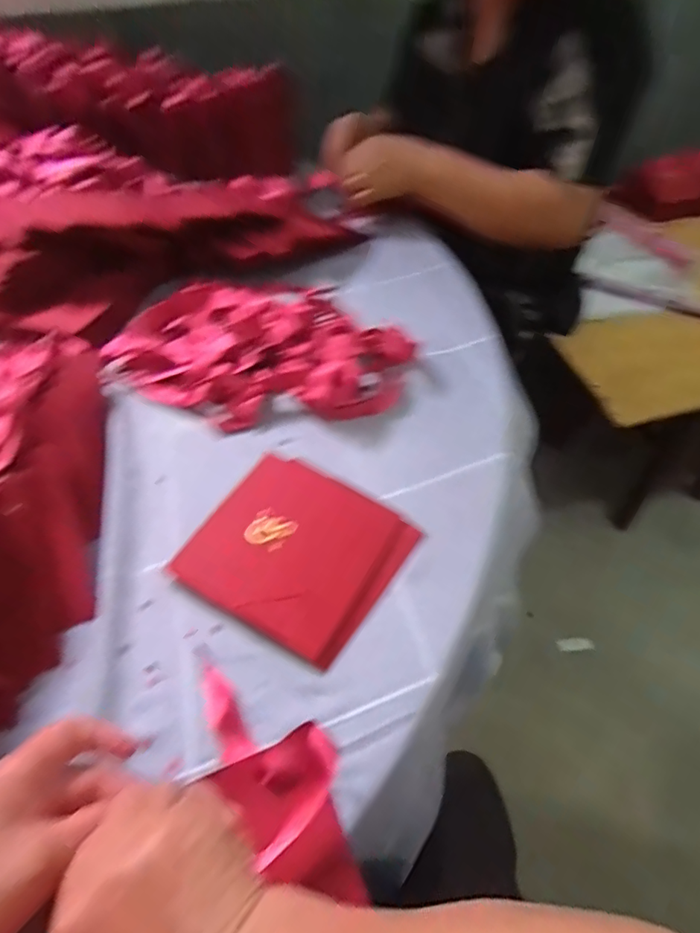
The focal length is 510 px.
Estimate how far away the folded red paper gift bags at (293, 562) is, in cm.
40.2
